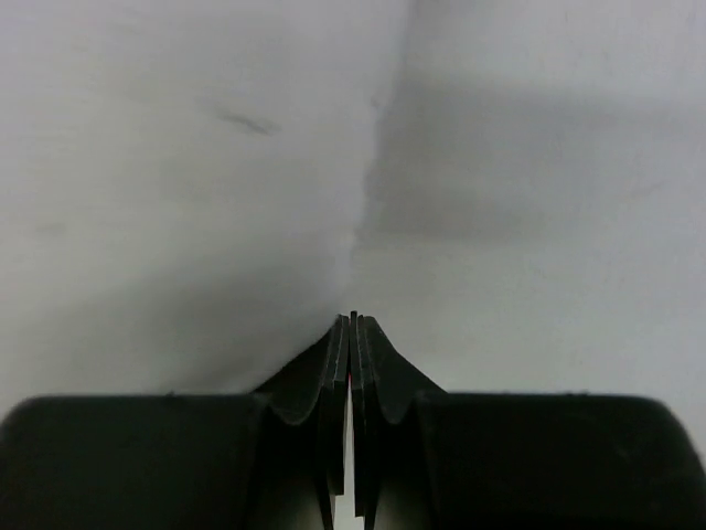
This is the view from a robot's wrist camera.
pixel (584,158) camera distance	210 millimetres
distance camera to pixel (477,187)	215 millimetres
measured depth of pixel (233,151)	210 millimetres
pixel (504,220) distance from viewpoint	221 millimetres
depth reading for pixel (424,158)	210 millimetres
